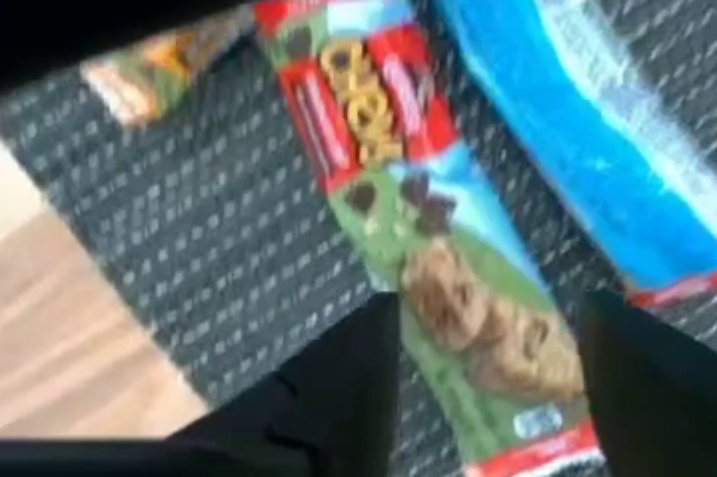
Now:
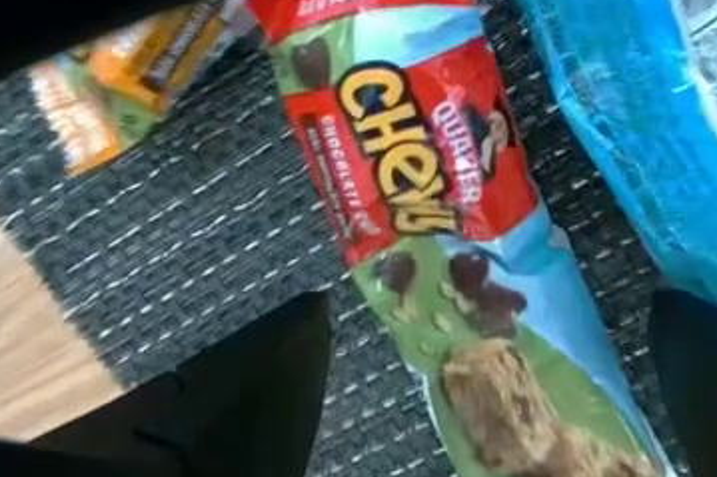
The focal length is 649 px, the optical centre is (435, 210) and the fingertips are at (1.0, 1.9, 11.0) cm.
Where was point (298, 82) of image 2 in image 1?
[288, 59]
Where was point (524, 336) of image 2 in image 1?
[457, 230]
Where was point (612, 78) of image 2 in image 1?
[504, 46]
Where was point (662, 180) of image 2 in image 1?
[540, 110]
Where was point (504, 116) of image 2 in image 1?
[431, 72]
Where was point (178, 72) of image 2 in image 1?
[201, 57]
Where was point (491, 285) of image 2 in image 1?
[432, 194]
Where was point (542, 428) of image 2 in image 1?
[476, 305]
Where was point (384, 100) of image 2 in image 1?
[350, 63]
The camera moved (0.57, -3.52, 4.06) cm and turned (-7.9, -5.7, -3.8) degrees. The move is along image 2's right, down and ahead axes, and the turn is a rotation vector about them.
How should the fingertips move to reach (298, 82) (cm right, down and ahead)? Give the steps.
Same point in image 1: (288, 59)
Lens distortion: small
With the camera's turn undone = (288, 59) rotated by (7.9, 5.7, 3.8) degrees = (363, -43)
Shift in y = -43 - 82 = -125 px
Pixels from centre = -43 - 210 = -253 px
Depth = (focal length * move down - pixels from centre * move ahead) / shift = (649 * (-3.52) - (-253) * 4.06) / (-125) = (-2284.48 - (-1027.18)) / (-125) = -1257.3 / (-125) = 10.1 cm
Right of the camera = (x - centre x) * depth / focal length = (298 - 435) * 10.1 / 649 = -2.1 cm
Down from the camera = (y - centre y) * depth / focal length = (82 - 210) * 10.1 / 649 = -2.0 cm
From the fingertips = (right, down, depth) - fingertips = (-2.1, -2.0, 10.1) - (1.0, 1.9, 11.0) = (-3.1, -3.9, -0.9) cm
Would closing now pinch that exact spot? no
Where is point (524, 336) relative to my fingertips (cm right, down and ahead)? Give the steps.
Same point in image 1: (457, 230)
Lens distortion: small
With the camera's turn undone = (457, 230) rotated by (7.9, 5.7, 3.8) degrees = (524, 144)
Shift in y = 144 - 336 = -192 px
Pixels from centre = 144 - 210 = -66 px
Depth = (focal length * move down - pixels from centre * move ahead) / shift = (649 * (-3.52) - (-66) * 4.06) / (-192) = (-2284.48 - (-267.96)) / (-192) = -2016.52 / (-192) = 10.5 cm
Right of the camera = (x - centre x) * depth / focal length = (524 - 435) * 10.5 / 649 = 1.4 cm
Down from the camera = (y - centre y) * depth / focal length = (336 - 210) * 10.5 / 649 = 2.0 cm
From the fingertips = (right, down, depth) - fingertips = (1.4, 2.0, 10.5) - (1.0, 1.9, 11.0) = (0.4, 0.1, -0.5) cm
Would closing now pinch that exact spot? yes
